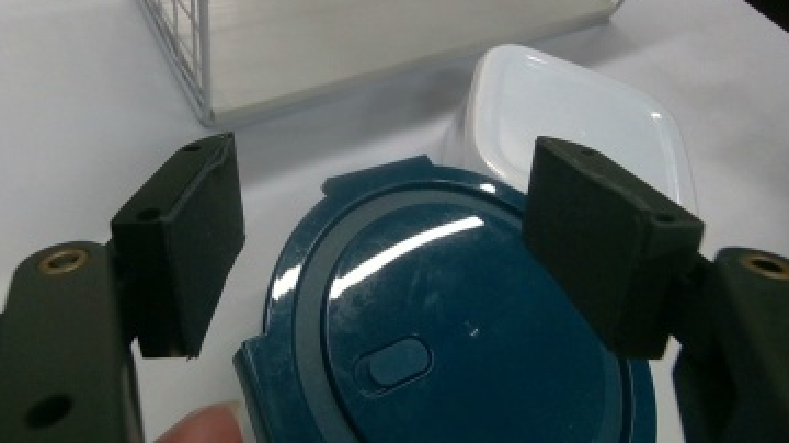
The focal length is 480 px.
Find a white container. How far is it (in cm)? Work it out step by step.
Position in the image: (573, 119)
Endpoints: (467, 99), (691, 176)
Size in pixels = sqrt((691 - 467)**2 + (176 - 99)**2) = 237 px
Actual size ~ 13.0 cm
Depth = focal length * actual size / size in pixels = 480 * 13.0 / 237 = 26.3 cm
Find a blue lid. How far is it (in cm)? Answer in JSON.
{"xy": [437, 334], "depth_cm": 16.7}
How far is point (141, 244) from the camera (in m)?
0.074
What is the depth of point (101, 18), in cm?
31.0
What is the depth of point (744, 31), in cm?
50.3
